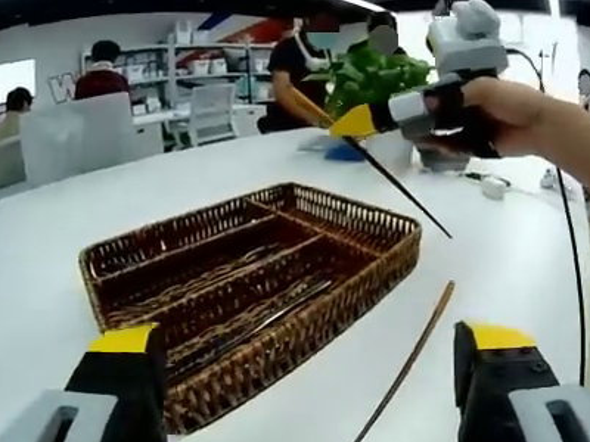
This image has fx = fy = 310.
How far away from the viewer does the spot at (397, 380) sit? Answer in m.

0.219 m from the camera.

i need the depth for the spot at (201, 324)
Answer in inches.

The spot at (201, 324) sits about 10.6 in away.

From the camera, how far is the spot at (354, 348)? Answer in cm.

About 25.8 cm from the camera.

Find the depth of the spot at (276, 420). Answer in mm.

194 mm from the camera.

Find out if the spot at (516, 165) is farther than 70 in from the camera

no

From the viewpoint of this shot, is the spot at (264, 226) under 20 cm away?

no

